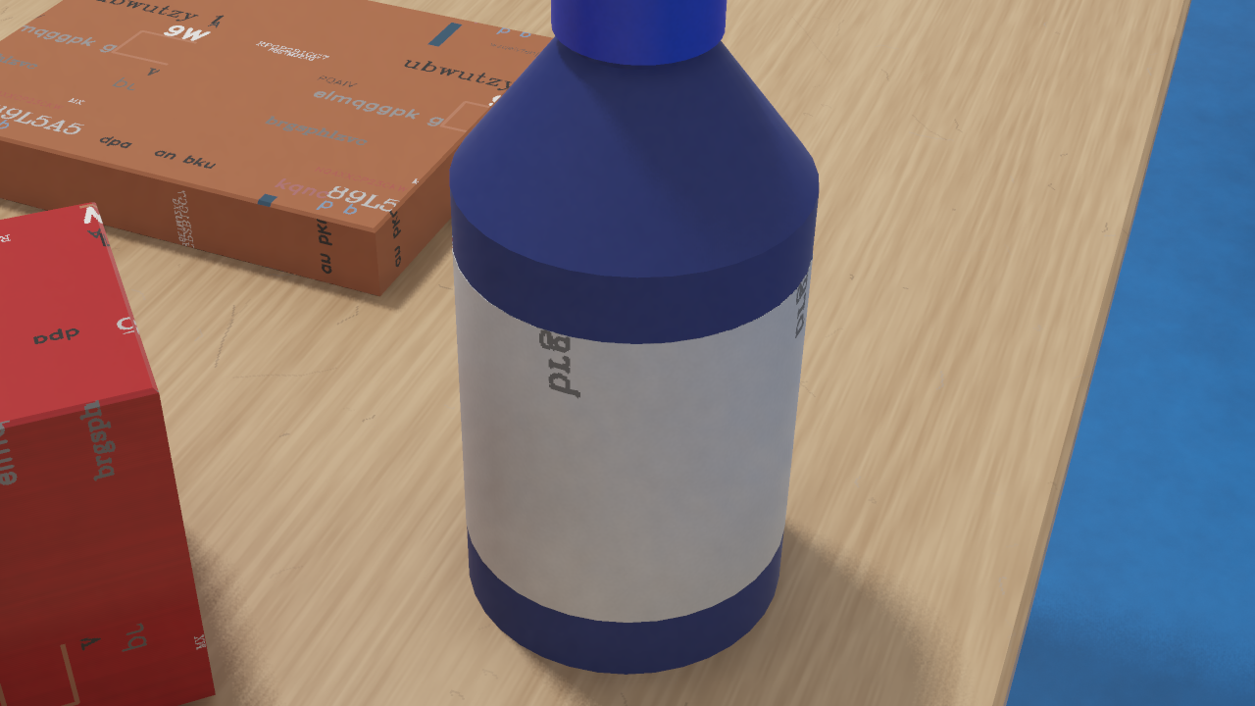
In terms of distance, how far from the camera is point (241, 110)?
47.9cm

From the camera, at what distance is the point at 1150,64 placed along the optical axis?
21.97 inches

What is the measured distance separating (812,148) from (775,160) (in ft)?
0.71

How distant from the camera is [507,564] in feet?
1.11

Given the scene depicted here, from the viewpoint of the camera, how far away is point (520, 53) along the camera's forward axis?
50.9cm

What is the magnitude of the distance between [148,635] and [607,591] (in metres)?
0.09

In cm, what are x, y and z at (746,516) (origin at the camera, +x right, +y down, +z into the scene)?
(2.3, 3.2, 32.9)

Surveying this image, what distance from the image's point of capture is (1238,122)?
1.80 m

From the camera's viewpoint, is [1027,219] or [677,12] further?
[1027,219]

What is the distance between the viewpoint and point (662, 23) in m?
0.28

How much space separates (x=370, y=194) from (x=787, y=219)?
0.18 m

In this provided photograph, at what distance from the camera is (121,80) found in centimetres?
49.1

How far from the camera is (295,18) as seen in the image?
1.722 ft

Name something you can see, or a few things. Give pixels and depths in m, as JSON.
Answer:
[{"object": "bottle", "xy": [629, 338], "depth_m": 0.291}]

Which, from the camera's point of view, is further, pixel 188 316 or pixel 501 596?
pixel 188 316

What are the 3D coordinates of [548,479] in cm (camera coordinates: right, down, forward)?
(-1.5, 2.3, 31.5)

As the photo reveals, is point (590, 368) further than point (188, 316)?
No

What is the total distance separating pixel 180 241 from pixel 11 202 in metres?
0.06
